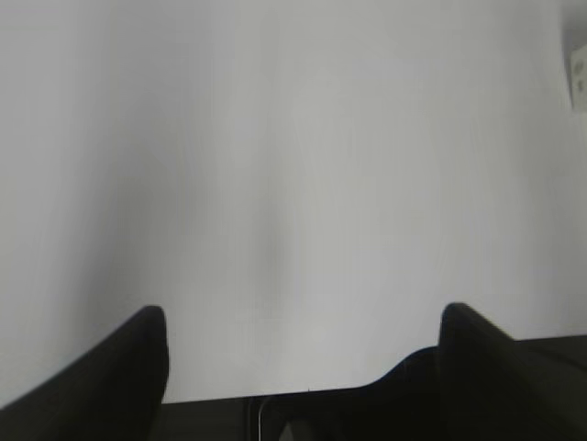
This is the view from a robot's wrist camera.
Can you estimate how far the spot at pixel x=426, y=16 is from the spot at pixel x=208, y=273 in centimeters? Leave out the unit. 24.5
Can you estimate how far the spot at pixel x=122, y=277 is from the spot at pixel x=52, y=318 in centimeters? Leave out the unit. 5.1
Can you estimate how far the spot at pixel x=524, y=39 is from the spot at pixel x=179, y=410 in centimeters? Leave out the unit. 35.7
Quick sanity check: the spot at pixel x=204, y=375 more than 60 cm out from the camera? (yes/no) No
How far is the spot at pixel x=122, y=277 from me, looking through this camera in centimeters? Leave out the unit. 30.2
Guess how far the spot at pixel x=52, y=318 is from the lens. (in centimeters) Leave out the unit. 29.8
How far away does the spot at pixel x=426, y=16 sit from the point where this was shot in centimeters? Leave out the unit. 33.8
